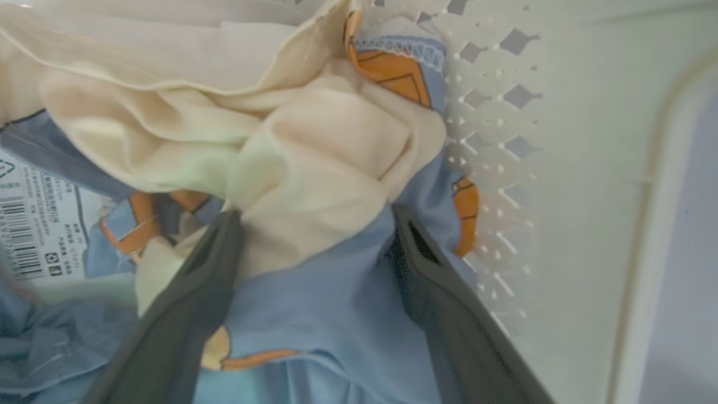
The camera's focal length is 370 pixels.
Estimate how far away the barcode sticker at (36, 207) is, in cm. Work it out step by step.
Physical size ≈ 3.8 cm
Edge pixels: (10, 264), (51, 176)
Size in the image = sqrt((51 - 10)^2 + (264 - 176)^2) = 97 px
Distance = focal length * physical size / size in the image = 370 * 3.8 / 97 = 14.5 cm
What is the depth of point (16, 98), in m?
0.13
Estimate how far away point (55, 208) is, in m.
0.14
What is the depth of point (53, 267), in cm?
14.6
